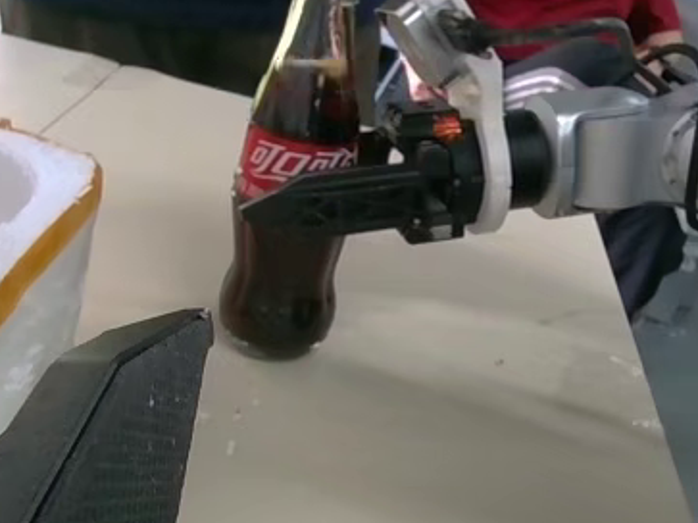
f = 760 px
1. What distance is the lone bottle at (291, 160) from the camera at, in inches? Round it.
13
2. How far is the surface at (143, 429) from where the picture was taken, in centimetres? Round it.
8
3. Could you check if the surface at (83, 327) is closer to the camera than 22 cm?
No.
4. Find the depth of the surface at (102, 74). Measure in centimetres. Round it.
70
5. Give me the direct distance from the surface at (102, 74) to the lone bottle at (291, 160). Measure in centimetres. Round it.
44
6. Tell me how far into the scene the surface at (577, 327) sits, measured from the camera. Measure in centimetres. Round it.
46
